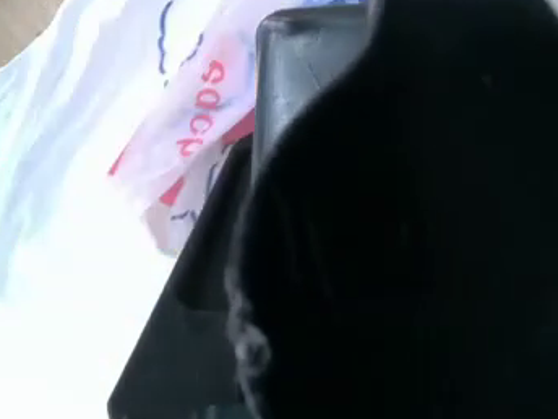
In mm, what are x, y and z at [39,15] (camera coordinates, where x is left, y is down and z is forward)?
(184, -150, 405)

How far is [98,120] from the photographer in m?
0.21

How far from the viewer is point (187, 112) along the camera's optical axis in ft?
0.79

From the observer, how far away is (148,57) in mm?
210

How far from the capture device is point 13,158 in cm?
19.2

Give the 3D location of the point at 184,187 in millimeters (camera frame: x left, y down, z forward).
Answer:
(46, -11, 261)

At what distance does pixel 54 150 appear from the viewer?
0.667 ft

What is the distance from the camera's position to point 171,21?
0.21 m

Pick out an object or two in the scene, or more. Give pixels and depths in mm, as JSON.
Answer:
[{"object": "shopping bag", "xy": [30, 194], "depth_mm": 205}]

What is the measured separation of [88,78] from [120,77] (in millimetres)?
14

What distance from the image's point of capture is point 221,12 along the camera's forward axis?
22.2 cm

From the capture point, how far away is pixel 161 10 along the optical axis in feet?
0.67

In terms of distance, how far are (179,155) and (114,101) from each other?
49 mm
